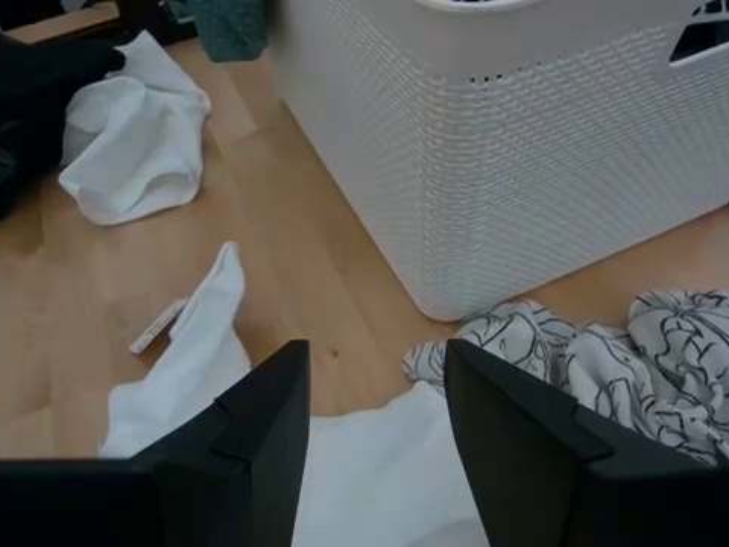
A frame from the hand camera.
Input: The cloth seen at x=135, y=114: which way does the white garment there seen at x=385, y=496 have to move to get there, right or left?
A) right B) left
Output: B
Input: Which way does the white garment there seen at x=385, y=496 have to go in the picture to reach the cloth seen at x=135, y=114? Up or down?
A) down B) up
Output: B
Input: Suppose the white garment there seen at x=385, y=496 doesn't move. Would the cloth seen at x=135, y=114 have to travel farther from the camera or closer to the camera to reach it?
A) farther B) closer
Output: B
